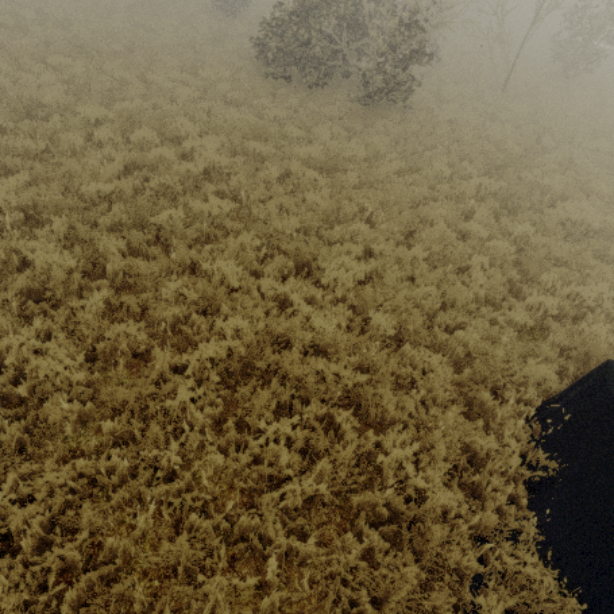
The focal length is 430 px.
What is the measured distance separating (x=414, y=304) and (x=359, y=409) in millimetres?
1957

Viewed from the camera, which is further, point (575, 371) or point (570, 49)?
point (570, 49)

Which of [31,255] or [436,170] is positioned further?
[436,170]

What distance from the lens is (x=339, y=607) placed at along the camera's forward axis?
4026mm

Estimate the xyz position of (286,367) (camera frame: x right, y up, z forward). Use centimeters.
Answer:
(-26, -74, 549)

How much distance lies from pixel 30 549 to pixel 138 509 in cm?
90

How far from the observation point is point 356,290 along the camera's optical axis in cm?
709

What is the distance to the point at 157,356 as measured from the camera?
17.4 feet

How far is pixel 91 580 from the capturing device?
3.79 metres

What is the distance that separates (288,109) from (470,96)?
950cm

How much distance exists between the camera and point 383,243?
8270 millimetres

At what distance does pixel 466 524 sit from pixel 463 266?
5.08 metres

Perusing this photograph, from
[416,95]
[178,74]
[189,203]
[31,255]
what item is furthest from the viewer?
[416,95]

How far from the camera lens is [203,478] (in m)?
4.77

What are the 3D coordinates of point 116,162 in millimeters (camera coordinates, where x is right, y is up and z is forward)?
(-3881, 2965, 8533)

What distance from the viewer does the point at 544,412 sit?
18.8ft

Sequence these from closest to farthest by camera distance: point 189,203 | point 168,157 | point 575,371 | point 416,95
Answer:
point 575,371 < point 189,203 < point 168,157 < point 416,95

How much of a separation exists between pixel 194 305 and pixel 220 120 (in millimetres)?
6380

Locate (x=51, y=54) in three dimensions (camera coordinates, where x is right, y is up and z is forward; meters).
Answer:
(-7.82, 7.76, 12.56)

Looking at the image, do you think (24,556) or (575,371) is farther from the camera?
(575,371)

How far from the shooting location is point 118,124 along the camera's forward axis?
9665mm

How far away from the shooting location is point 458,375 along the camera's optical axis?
239 inches
